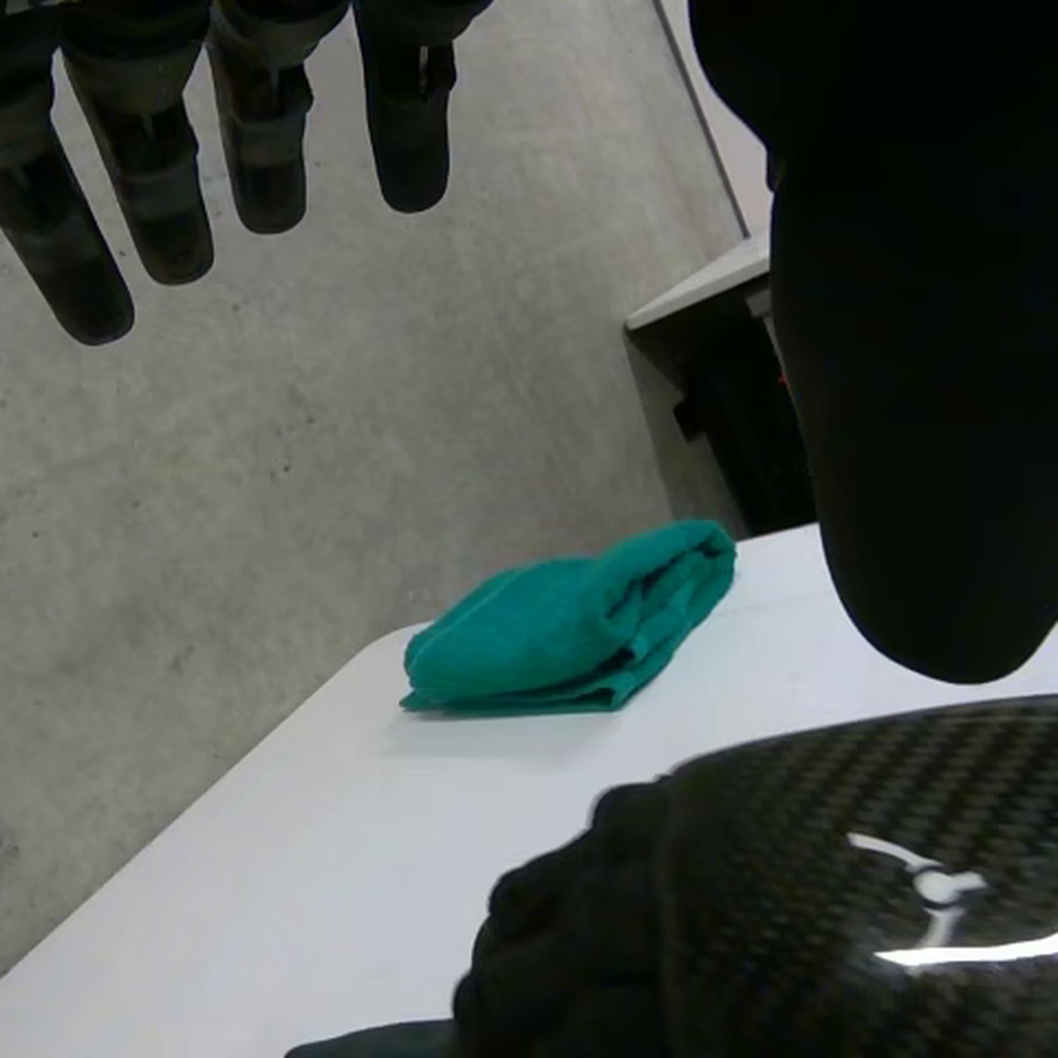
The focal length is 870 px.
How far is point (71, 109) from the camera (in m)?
0.809
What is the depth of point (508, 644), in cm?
57.6
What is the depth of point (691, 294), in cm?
161.9
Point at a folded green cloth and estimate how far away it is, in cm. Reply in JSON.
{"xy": [578, 629], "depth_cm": 54.0}
